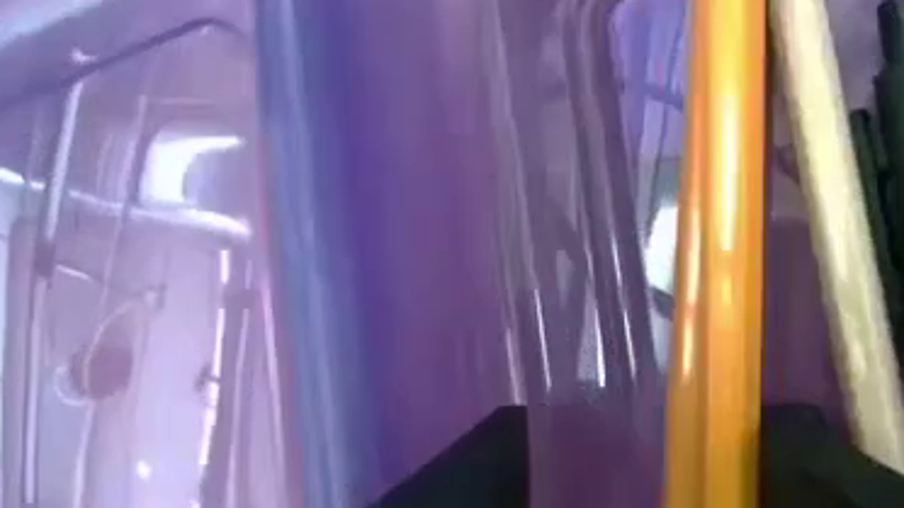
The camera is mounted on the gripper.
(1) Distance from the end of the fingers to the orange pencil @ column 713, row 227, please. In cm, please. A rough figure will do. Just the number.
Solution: 3
